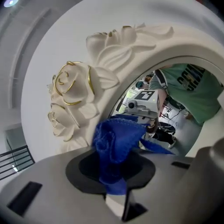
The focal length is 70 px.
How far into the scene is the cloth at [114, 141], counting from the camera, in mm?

85mm.

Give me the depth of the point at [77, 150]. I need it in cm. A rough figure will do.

Depth: 8cm.

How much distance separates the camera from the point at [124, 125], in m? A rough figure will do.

Roughly 0.09m.

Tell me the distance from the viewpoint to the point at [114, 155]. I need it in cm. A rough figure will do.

Its depth is about 8cm.

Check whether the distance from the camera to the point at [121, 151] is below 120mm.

Yes

